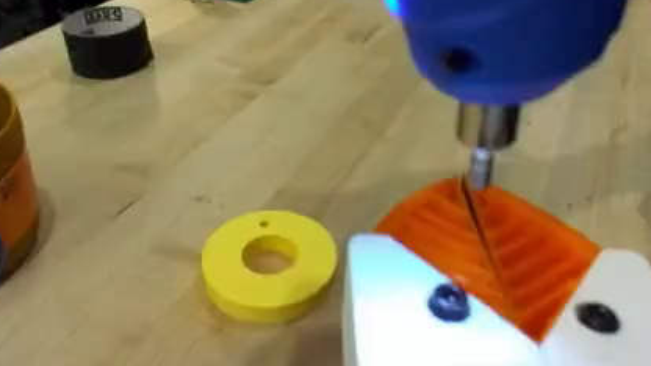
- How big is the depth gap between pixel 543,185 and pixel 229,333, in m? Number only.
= 0.120
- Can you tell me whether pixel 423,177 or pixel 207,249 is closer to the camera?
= pixel 207,249
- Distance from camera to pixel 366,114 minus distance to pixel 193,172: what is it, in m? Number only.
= 0.079
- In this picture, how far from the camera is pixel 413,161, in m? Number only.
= 0.488
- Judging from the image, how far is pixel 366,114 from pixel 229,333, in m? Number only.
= 0.276
